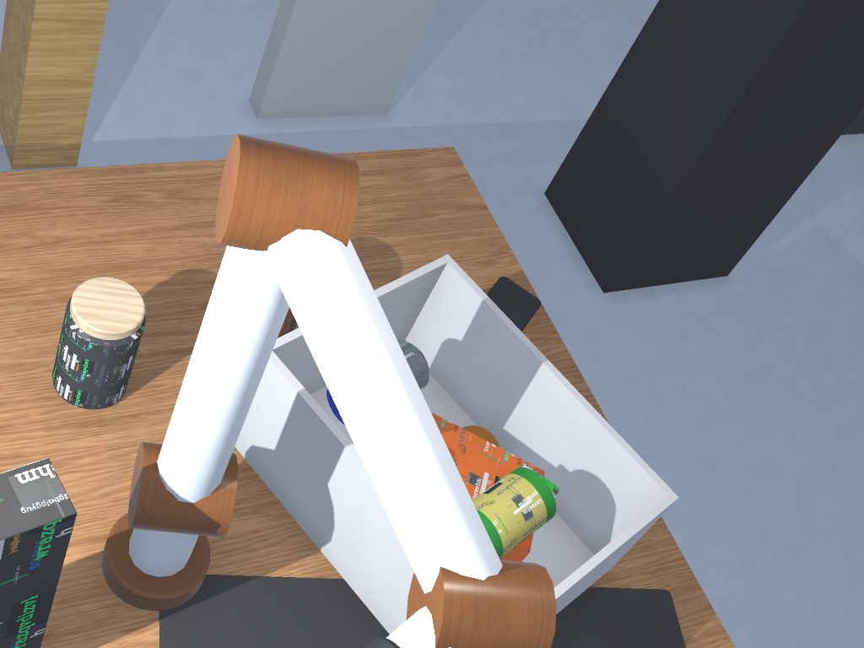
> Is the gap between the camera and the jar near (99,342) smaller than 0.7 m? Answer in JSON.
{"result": false}
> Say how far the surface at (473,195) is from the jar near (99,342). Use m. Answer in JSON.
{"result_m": 0.73}
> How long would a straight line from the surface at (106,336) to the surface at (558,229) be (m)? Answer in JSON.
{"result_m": 2.06}
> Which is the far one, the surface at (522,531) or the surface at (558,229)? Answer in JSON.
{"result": "surface at (558,229)"}
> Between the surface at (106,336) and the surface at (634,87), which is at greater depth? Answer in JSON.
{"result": "surface at (634,87)"}
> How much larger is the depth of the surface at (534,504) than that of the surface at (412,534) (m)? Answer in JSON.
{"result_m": 0.41}
